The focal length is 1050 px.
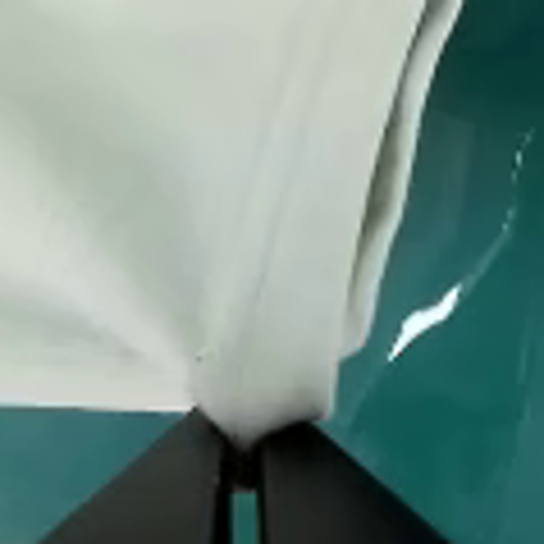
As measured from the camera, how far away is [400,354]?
287mm

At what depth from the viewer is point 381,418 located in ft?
0.972

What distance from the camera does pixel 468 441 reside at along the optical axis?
11.54 inches

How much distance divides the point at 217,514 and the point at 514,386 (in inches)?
6.52

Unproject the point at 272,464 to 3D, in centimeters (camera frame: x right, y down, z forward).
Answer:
(0.0, 2.5, 13.7)

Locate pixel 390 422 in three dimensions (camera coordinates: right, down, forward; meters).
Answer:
(0.033, 0.042, 0.296)

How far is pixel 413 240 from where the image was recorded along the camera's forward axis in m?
0.273

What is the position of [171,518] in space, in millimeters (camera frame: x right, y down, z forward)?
(-11, 28, 119)

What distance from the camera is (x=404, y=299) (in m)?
0.280

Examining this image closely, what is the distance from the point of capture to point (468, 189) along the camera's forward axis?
266 mm

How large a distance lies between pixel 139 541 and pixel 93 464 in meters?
0.212

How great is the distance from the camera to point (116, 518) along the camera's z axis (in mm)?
118

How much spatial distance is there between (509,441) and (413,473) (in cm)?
2.9

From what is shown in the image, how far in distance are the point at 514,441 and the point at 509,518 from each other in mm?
25

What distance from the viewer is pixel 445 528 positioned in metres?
0.306

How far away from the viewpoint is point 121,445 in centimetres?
31.3
